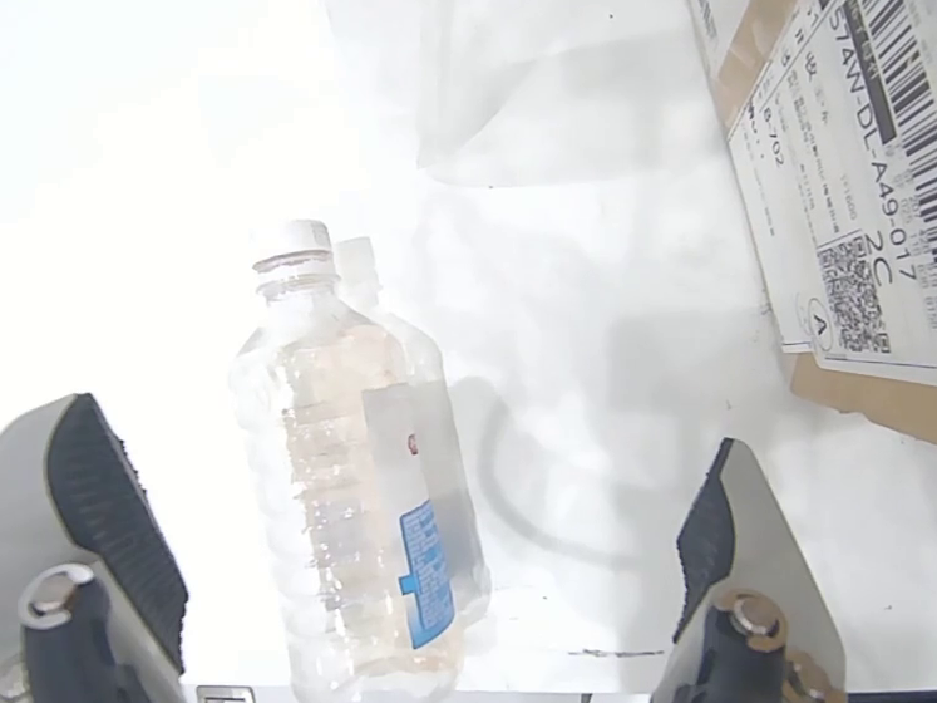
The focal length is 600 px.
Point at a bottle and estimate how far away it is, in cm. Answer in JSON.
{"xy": [324, 407], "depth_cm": 18.2}
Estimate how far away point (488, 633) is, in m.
0.258
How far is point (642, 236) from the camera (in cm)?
22.7
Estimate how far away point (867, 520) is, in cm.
21.6
